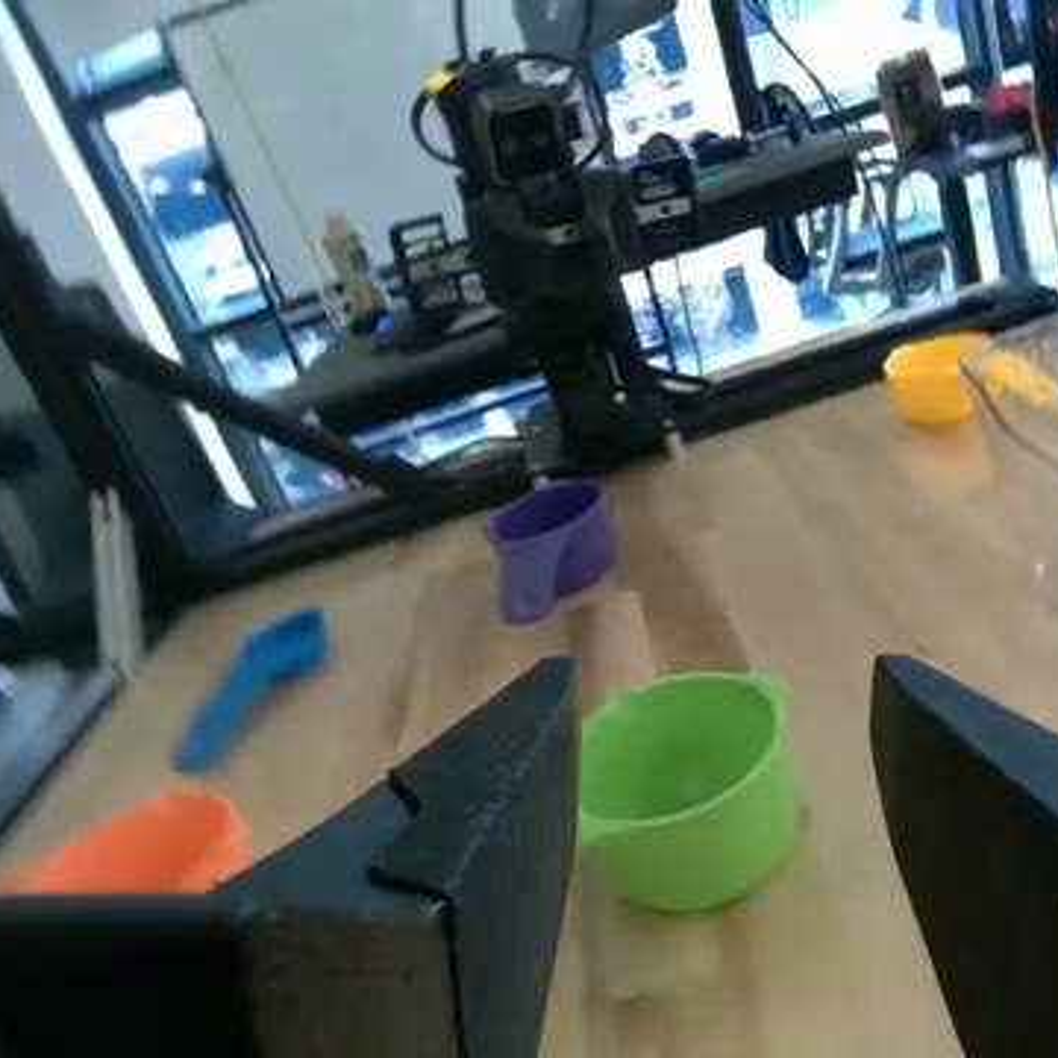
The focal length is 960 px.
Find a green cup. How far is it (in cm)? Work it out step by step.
Location: (692, 724)
Endpoints: (690, 674), (690, 909)
Span in pixels = 909 − 674 = 235 px
Physical span ≈ 8.4 cm
Distance = focal length × physical span / span in pixels = 960 × 8.4 / 235 = 34.3 cm
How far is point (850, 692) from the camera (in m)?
0.400
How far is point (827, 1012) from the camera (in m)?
0.269
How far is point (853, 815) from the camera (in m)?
0.336
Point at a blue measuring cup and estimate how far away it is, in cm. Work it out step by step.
Location: (286, 648)
Endpoints: (175, 757), (320, 612)
Span in pixels = √((320 − 175)² + (757 − 612)²) = 205 px
Physical span ≈ 12.2 cm
Distance = focal length × physical span / span in pixels = 960 × 12.2 / 205 = 57.1 cm
